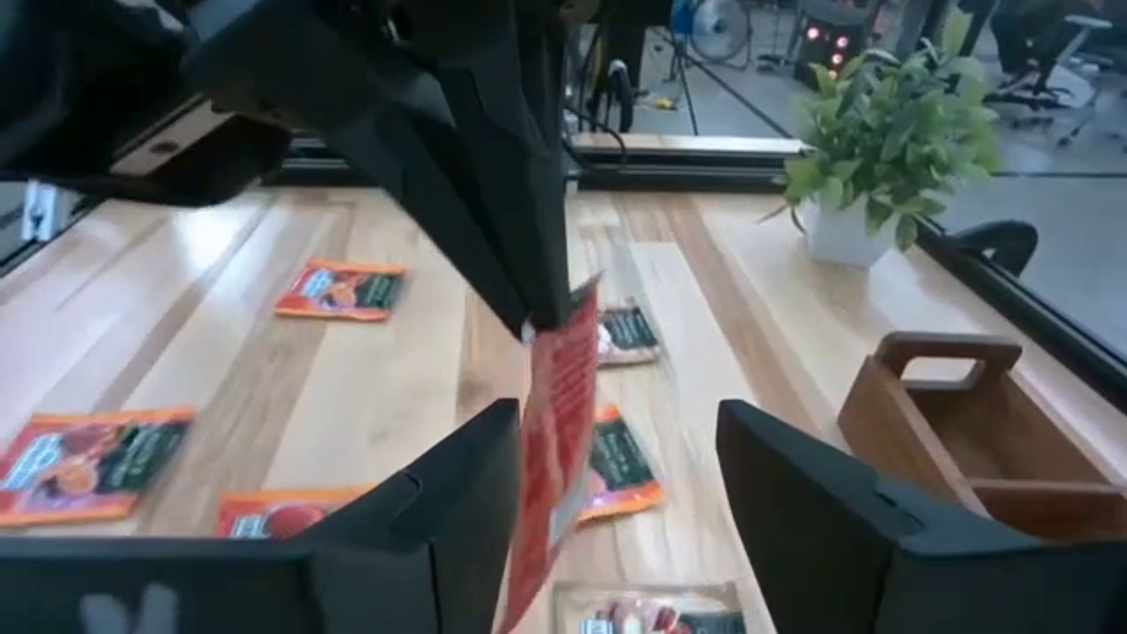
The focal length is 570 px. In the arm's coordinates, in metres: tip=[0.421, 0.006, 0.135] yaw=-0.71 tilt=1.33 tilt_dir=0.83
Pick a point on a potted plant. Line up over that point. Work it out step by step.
Potted plant: pixel (898, 134)
Where the gripper would land: below the picture
Offset right in the picture ~ 0.221 m
Offset up in the picture ~ 0.312 m
Picture right, in the arm's axes = (cos(yaw), sin(yaw)) = (cos(-0.71), sin(-0.71)) = (0.758, -0.652)
Picture up, in the arm's axes = (-sin(yaw), cos(yaw)) = (0.652, 0.758)
Move = offset right * picture right + offset up * picture up = 0.221 * (0.758, -0.652) + 0.312 * (0.652, 0.758) = (0.371, 0.092) m
Target = tip + move = (0.421, 0.006) + (0.371, 0.092) = (0.792, 0.098) m
Distance to move = sqrt(0.371**2 + 0.092**2) = 0.382 m
Lined up before moving (within 0.02 m)? 0.382 >= 0.02, so no
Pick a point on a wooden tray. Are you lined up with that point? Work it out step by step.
Wooden tray: pixel (964, 421)
Where the gripper would land: below the picture
Offset right in the picture ~ 0.219 m
Offset up in the picture ~ 0.143 m
Picture right, in the arm's axes = (cos(yaw), sin(yaw)) = (cos(-0.71), sin(-0.71)) = (0.758, -0.652)
Picture up, in the arm's axes = (-sin(yaw), cos(yaw)) = (0.652, 0.758)
Move = offset right * picture right + offset up * picture up = 0.219 * (0.758, -0.652) + 0.143 * (0.652, 0.758) = (0.259, -0.034) m
Target = tip + move = (0.421, 0.006) + (0.259, -0.034) = (0.680, -0.028) m
Distance to move = sqrt(0.259**2 + (-0.034)**2) = 0.261 m
Lined up (within 0.02 m)? 0.261 >= 0.02, so no
